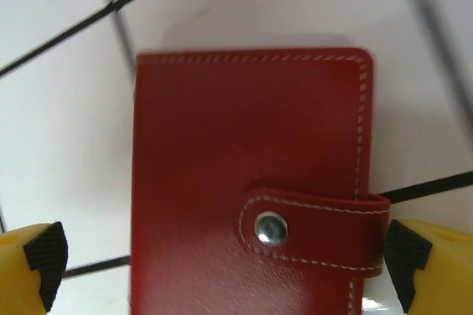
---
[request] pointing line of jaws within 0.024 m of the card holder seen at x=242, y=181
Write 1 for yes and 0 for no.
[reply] 1
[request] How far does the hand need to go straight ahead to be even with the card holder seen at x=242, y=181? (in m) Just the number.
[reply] 0.014
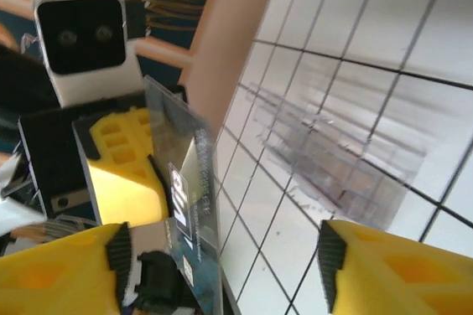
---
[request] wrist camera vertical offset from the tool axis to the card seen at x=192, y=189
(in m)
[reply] up 0.004
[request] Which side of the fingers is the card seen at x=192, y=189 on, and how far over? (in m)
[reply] left 0.010
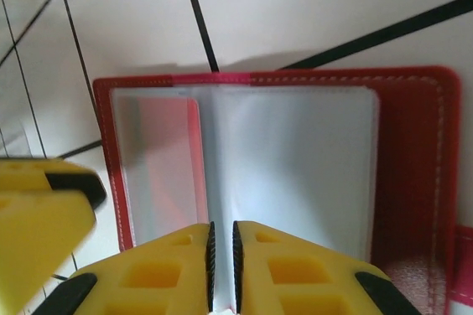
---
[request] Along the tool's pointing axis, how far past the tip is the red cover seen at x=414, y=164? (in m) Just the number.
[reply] 0.005
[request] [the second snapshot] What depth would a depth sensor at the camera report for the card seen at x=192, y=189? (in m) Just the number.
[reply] 0.107
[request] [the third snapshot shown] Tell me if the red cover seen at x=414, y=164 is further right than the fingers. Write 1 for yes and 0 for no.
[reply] 1
